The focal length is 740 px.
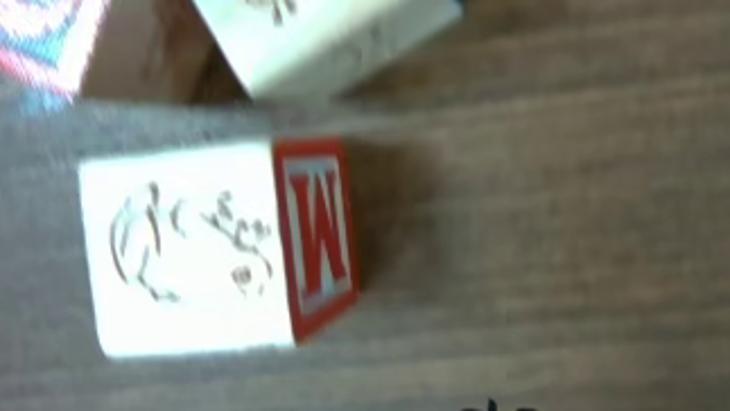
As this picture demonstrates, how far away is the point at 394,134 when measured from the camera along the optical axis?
0.131 meters

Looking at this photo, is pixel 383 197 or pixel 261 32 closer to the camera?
pixel 261 32

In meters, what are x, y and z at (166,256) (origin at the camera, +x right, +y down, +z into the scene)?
(-0.027, 0.007, 0.111)

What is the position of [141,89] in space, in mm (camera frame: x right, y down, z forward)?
(-35, -19, 126)

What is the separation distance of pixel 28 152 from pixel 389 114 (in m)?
0.072

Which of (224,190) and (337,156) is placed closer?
(224,190)

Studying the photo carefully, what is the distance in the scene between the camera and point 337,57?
0.355 ft

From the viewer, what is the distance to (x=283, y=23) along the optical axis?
10.2 centimetres

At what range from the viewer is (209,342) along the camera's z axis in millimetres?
111

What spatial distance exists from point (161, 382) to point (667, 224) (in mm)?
99

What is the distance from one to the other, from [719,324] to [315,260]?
6.8cm

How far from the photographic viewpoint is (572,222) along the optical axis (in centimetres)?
12.2

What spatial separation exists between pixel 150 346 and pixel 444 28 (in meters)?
0.068

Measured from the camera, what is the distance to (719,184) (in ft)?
0.374

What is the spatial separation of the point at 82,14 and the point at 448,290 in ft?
0.235

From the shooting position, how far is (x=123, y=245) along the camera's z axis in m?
0.113

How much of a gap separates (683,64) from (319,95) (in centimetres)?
6.1

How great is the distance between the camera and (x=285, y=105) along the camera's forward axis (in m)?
0.136

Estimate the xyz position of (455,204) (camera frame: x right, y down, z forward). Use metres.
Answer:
(0.016, 0.000, 0.128)

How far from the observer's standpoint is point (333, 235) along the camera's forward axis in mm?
124

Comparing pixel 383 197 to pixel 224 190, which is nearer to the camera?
pixel 224 190
